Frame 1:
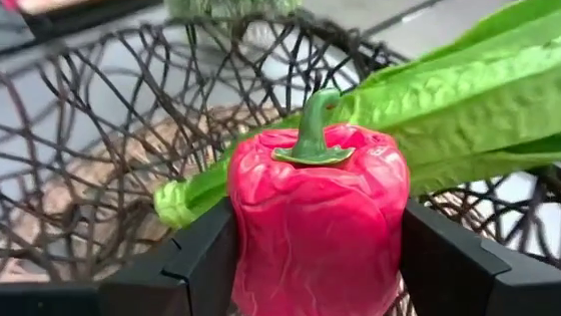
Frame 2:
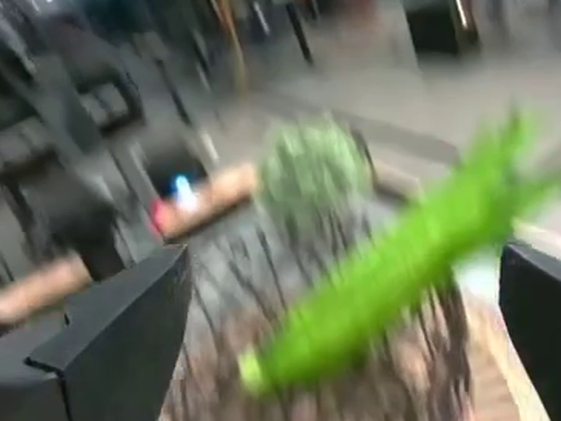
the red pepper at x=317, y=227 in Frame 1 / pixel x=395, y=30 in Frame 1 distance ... 2.22 metres.
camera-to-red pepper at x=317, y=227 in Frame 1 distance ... 0.09 metres.
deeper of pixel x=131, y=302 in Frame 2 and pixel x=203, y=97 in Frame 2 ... Pixel x=203, y=97 in Frame 2.
